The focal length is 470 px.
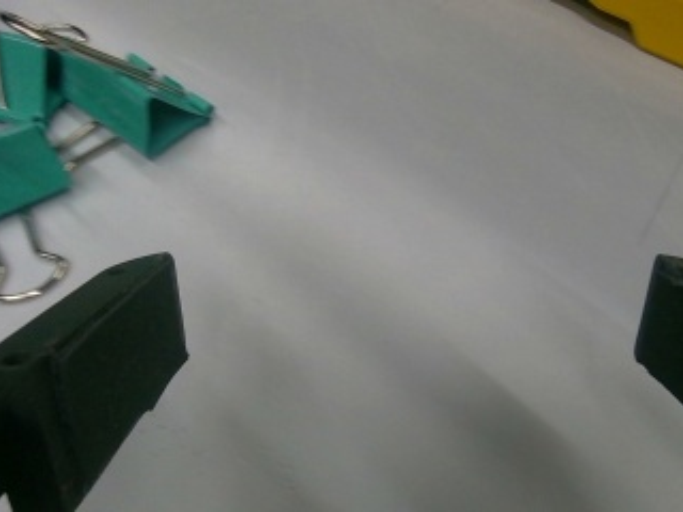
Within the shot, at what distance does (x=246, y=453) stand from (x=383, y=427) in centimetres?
3.2

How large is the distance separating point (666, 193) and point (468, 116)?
0.074 metres

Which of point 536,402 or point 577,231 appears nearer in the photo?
point 536,402

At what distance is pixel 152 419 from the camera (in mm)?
108

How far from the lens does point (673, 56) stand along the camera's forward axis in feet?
0.617

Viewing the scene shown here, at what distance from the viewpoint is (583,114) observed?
172 mm

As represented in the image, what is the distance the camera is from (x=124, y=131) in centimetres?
14.6

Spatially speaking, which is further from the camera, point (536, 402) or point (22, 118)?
point (22, 118)

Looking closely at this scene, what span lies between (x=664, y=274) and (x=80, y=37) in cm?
20.6

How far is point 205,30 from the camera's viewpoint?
188 mm

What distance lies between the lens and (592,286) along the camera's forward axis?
0.132 m

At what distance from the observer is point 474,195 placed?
0.489 ft

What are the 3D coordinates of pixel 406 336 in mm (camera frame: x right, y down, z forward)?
(17, 21, 122)

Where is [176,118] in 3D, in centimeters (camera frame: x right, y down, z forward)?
(-5.3, -4.4, 15.2)

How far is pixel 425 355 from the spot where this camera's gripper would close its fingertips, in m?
0.022

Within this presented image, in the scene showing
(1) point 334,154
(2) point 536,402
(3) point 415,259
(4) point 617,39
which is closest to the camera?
(2) point 536,402

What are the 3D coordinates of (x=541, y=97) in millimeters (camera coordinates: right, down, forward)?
(78, -62, 177)

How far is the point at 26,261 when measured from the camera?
5.05 inches

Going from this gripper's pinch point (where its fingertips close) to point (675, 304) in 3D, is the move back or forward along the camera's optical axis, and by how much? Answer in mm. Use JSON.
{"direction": "back", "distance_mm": 36}

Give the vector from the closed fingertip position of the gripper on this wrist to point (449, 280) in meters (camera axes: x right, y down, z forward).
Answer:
(0.015, 0.000, 0.020)

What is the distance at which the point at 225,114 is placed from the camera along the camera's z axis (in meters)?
0.163

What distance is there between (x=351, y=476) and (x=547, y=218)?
0.098m

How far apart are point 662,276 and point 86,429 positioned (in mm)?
94

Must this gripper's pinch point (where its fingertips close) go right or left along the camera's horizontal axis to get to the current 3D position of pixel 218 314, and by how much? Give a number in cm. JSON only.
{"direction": "left", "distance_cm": 4.8}

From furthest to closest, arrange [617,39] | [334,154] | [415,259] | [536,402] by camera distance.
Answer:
[617,39] → [334,154] → [415,259] → [536,402]

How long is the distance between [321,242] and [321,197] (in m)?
0.017

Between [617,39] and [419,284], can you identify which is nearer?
[419,284]
